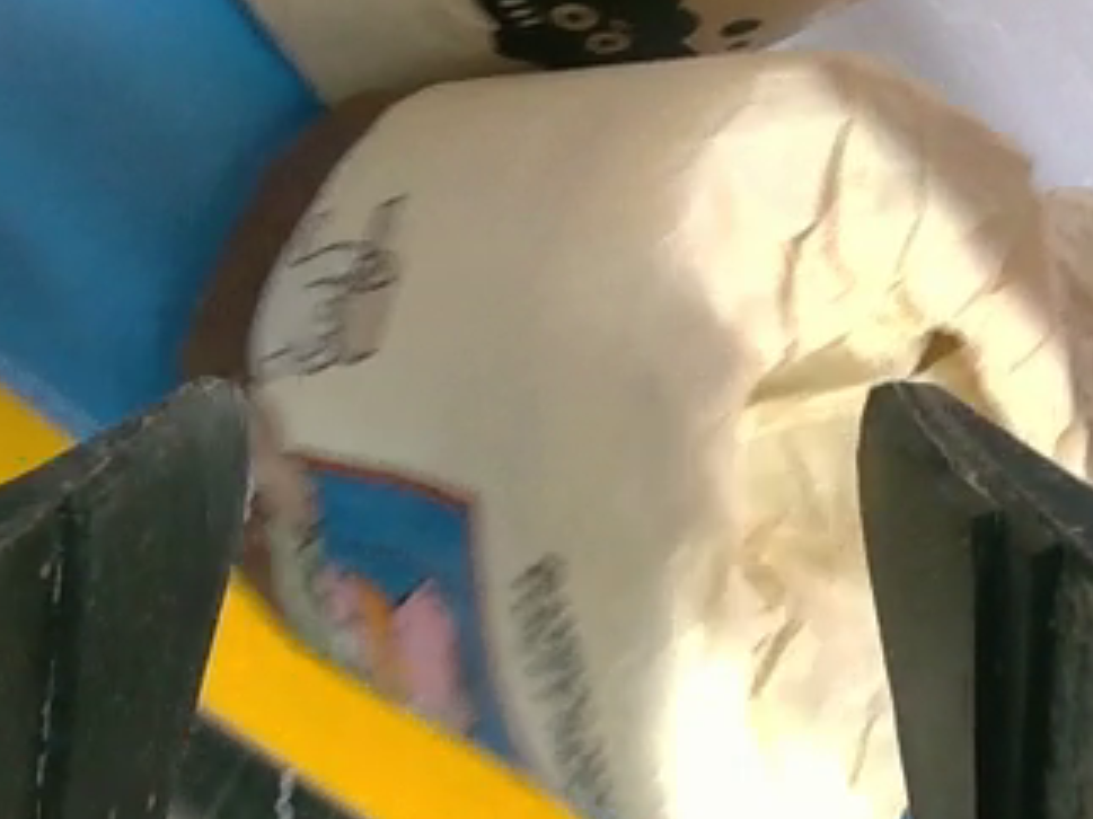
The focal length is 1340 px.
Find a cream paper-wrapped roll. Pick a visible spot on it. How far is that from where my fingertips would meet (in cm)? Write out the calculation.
Where the fingertips would meet: at (552, 403), depth ≈ 14.9 cm
Cream paper-wrapped roll: at (573, 326), depth ≈ 17.4 cm
Ahead = object depth - fingertip depth = 17.4 - 14.9 = 2.5 cm
Right of the fingertips ≈ 0.1 cm
Down from the fingertips ≈ -0.7 cm
Distance = sqrt(ahead^2 + right^2 + down^2) = sqrt(2.5^2 + 0.1^2 + (-0.7)^2) = 2.6 cm
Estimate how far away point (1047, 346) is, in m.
0.203
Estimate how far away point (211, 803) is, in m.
0.378
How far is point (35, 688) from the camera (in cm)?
9.2
